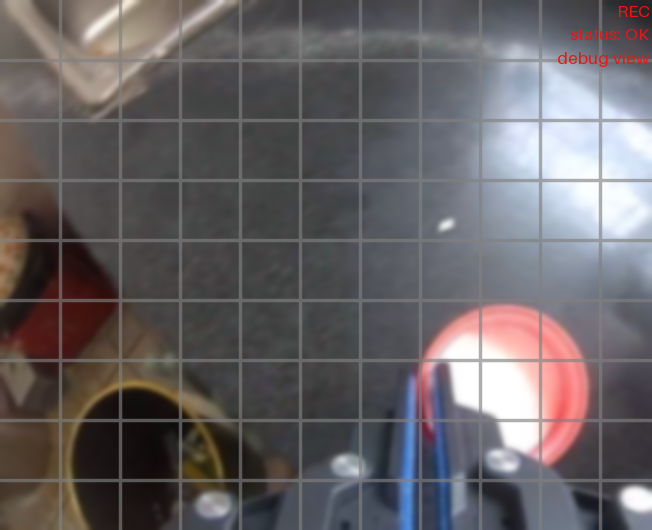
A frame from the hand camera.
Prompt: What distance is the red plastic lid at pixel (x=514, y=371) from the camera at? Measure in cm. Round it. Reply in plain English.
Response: The red plastic lid at pixel (x=514, y=371) sits about 12 centimeters away.

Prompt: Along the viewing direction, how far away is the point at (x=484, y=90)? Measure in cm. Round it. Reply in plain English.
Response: Looks like 25 centimeters.

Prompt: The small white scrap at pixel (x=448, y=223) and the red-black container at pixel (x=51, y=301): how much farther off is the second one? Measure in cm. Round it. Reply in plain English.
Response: About 63 centimeters.

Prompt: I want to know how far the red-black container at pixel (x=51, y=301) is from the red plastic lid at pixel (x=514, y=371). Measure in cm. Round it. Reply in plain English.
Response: Best guess: 101 centimeters.

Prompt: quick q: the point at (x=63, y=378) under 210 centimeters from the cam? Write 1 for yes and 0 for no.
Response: 1

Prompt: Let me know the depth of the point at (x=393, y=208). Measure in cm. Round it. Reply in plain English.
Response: Roughly 23 centimeters.

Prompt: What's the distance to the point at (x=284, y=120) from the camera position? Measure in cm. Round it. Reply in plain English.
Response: It's 26 centimeters away.

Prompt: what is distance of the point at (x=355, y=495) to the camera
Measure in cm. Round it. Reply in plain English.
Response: I'd say 8 centimeters.

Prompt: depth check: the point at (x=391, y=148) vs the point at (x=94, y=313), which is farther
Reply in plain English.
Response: The point at (x=94, y=313) is the more distant one.

